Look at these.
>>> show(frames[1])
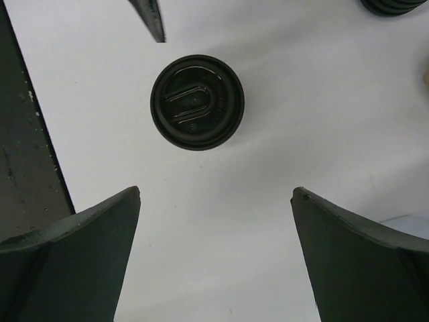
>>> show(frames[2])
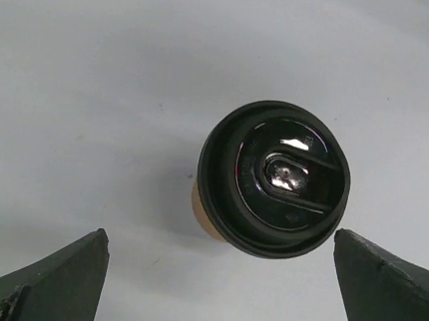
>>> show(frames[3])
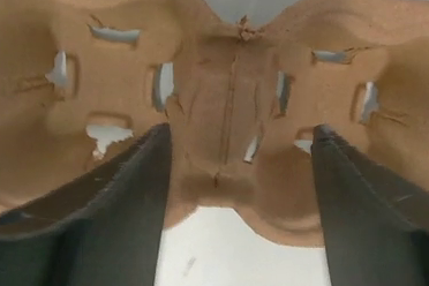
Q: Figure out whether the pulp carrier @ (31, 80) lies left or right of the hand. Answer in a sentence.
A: To line up with the pulp carrier @ (31, 80), the gripper must shift left.
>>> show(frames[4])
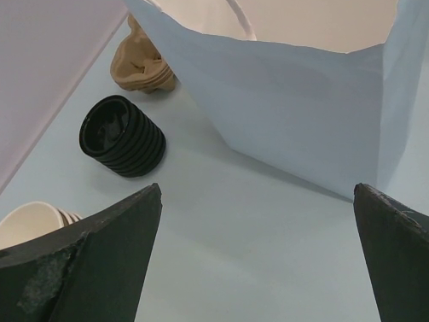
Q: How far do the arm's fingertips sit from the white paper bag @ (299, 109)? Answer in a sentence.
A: The separation between the fingertips and the white paper bag @ (299, 109) measures 10.8 cm.
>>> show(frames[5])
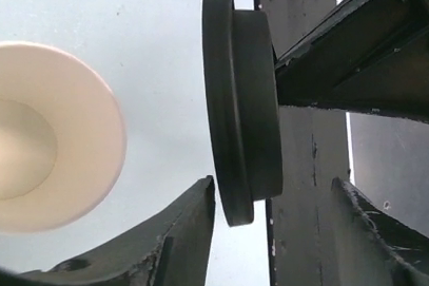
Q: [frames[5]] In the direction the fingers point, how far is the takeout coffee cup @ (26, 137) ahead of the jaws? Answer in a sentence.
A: Along the tool axis, the takeout coffee cup @ (26, 137) sits beyond the tool tip by 8.6 cm.
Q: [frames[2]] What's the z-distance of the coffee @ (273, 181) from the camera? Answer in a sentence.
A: The camera's distance to the coffee @ (273, 181) comes out to 20.5 cm.
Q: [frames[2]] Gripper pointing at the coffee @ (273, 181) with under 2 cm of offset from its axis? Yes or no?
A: No
